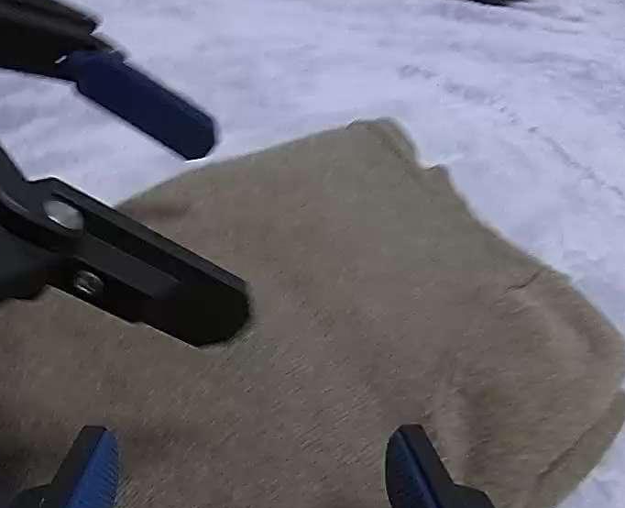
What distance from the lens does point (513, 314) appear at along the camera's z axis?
0.204 metres

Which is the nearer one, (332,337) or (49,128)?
(332,337)

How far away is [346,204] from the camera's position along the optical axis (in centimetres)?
23.1

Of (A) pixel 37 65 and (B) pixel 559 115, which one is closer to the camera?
(A) pixel 37 65

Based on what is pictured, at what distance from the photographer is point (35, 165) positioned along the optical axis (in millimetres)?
292

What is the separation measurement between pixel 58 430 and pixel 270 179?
5.44 inches

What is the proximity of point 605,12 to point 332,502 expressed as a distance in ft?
3.807

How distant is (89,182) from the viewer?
0.291 meters

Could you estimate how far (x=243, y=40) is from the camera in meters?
0.474

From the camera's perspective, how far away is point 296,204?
22.1 centimetres

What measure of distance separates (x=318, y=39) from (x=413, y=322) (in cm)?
39.5

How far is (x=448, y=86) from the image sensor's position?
0.484 meters

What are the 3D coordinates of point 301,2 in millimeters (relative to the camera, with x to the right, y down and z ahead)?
(-7, -279, 583)

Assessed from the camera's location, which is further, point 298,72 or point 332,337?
point 298,72

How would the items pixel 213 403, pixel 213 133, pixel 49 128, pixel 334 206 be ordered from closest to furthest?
1. pixel 213 403
2. pixel 213 133
3. pixel 334 206
4. pixel 49 128

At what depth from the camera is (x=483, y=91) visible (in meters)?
0.490

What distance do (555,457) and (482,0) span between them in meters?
0.716

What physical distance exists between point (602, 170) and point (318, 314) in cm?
37.0

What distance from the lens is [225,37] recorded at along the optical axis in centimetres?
47.3

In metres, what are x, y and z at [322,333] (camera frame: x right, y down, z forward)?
(0.003, 0.024, 0.171)

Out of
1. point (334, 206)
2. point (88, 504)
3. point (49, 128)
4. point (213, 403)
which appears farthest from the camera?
point (49, 128)

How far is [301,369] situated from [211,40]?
1.255 ft

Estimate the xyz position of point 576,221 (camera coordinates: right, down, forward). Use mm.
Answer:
(191, -26, 376)
